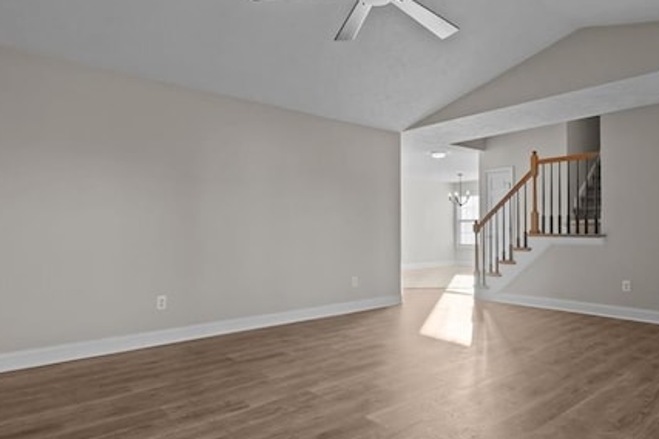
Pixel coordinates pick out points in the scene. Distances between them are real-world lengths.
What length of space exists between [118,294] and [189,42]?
235cm

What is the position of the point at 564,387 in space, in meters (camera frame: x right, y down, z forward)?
(1.65, 1.17, 3.00)

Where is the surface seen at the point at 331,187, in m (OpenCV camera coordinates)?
(0.05, -0.41, 5.92)

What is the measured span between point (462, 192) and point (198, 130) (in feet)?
29.7

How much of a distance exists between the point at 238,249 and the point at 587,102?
4.19 metres

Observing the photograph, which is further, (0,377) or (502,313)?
(502,313)

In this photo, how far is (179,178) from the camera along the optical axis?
15.7 feet

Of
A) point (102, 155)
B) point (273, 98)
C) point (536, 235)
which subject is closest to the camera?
point (102, 155)

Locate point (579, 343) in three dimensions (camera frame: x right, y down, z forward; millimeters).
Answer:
(2421, 1202, 4118)

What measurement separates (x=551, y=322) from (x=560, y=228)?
5.40 feet

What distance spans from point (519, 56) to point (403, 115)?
1.66 metres

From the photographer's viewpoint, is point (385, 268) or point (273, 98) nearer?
point (273, 98)

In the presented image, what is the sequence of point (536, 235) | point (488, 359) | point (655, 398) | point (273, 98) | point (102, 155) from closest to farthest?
point (655, 398) < point (488, 359) < point (102, 155) < point (273, 98) < point (536, 235)

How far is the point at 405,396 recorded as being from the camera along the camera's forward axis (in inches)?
118

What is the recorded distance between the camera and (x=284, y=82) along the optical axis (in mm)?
4932

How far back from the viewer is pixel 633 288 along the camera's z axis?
17.1ft

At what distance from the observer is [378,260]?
6382 millimetres

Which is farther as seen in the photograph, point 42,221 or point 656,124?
point 656,124

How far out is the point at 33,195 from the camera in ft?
13.4

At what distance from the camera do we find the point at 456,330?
191 inches

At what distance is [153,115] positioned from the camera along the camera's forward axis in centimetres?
467

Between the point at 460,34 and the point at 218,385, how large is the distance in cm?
376

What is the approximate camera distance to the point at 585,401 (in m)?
2.74
